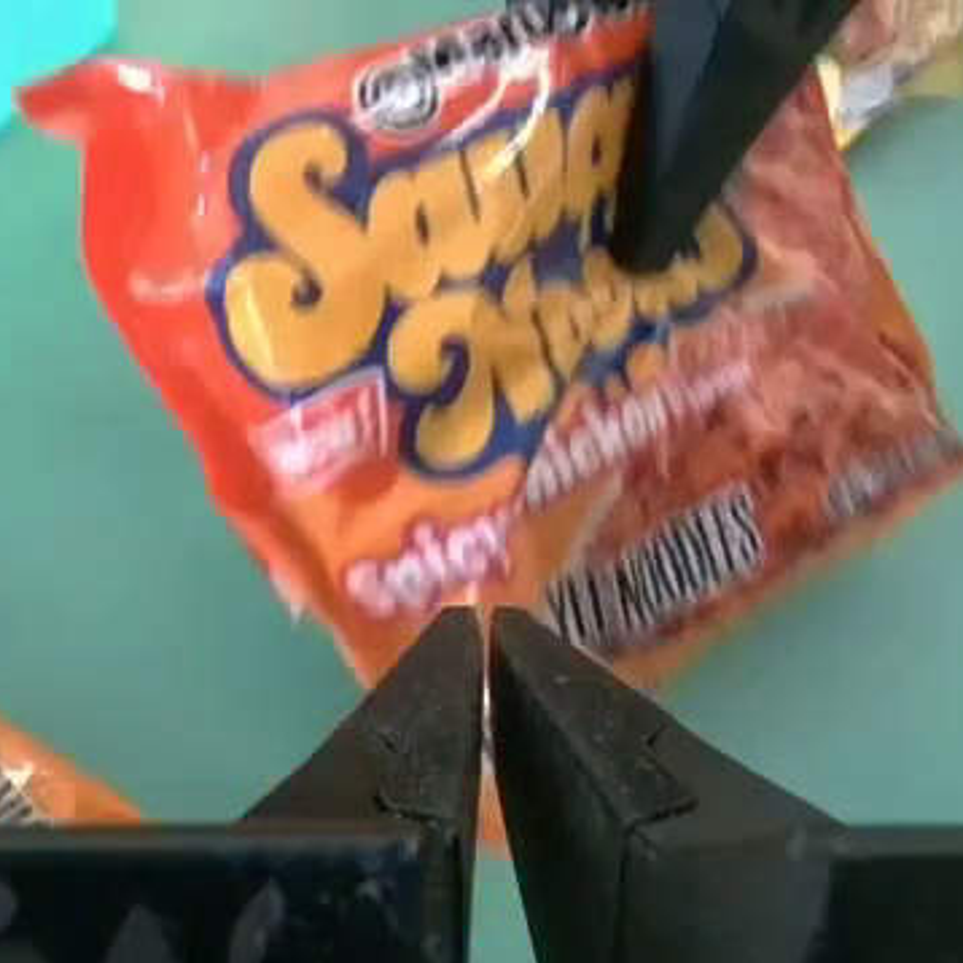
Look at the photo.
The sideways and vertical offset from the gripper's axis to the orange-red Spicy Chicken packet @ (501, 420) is 0.3 cm right and 2.4 cm up.
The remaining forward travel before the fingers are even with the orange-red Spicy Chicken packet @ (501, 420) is 1.7 cm.
